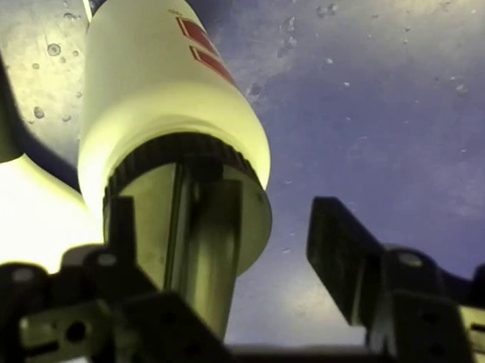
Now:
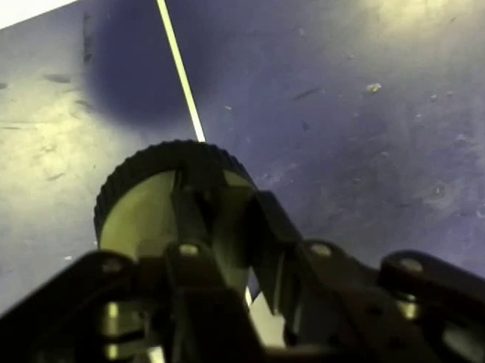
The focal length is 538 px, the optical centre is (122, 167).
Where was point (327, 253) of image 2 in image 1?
on the gripper
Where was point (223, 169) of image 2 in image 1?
moved
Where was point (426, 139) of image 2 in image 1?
out of view
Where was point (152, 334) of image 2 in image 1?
on the gripper
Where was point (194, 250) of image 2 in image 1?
on the gripper
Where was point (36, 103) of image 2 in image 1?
out of view
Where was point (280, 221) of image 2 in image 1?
on the gripper
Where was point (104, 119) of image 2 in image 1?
out of view
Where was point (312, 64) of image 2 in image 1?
out of view
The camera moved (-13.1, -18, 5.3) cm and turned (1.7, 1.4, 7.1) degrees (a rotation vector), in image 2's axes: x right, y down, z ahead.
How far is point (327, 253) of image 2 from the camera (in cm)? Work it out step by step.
In image 1: it moves with the camera, so can't triangulate
Depth by eye: about 12.7 cm
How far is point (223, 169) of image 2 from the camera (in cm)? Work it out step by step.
In image 1: it moved, so can't triangulate
Depth by eye: about 17.3 cm
